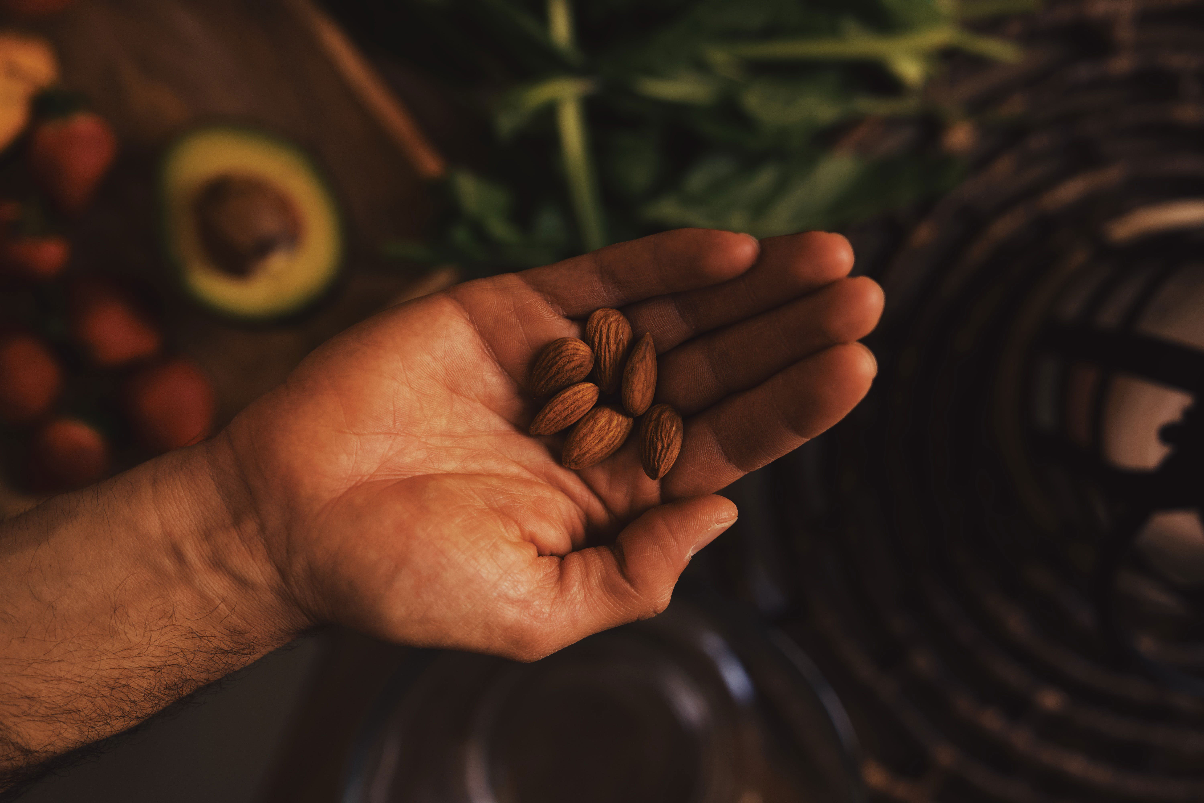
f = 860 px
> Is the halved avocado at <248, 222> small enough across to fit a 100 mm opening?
yes
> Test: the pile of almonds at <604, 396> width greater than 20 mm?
yes
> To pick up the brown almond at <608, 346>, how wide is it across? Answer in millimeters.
12 mm
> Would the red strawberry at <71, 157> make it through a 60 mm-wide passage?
yes
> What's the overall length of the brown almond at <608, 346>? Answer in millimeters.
26 mm
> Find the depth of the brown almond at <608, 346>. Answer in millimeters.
257 mm
